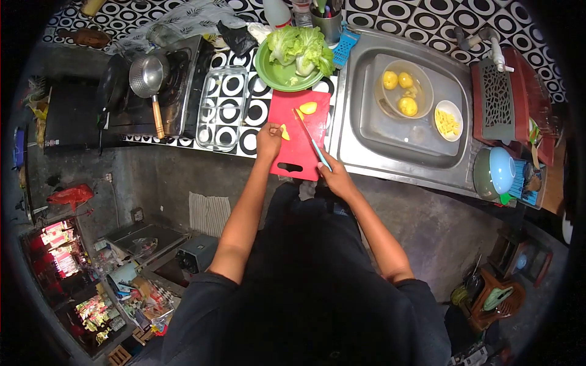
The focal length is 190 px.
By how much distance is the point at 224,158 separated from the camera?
150.6 centimetres

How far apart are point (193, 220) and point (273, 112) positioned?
64.26 inches

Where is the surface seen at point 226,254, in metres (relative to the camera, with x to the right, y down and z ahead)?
(-0.125, 0.148, 0.324)

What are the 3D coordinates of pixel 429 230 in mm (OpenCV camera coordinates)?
(1226, 472, 1285)

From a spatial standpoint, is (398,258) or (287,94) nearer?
(398,258)

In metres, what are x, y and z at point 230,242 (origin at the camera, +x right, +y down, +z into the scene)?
(-0.125, 0.132, 0.352)

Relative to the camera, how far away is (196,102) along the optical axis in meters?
0.581

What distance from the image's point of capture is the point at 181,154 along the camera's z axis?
5.083ft

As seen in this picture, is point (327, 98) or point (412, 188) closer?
point (327, 98)

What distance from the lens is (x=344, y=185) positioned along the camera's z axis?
0.434 meters

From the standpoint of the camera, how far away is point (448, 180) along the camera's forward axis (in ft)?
1.560

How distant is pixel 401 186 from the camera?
131.1 centimetres

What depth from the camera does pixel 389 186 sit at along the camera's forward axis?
132.3 centimetres

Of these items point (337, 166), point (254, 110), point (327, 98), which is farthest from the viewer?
point (254, 110)

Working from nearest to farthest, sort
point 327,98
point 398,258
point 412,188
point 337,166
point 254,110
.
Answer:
point 398,258, point 337,166, point 327,98, point 254,110, point 412,188

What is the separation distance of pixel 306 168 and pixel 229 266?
375 mm

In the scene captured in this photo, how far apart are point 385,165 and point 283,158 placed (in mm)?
322

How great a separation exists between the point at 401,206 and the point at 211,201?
167.1 centimetres

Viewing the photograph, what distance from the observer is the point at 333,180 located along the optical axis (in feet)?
1.449

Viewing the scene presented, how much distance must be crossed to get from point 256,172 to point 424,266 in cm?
187.5

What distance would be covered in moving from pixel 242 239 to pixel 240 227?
2.5cm

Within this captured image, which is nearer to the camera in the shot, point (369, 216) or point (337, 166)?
point (369, 216)

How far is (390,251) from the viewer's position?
361mm
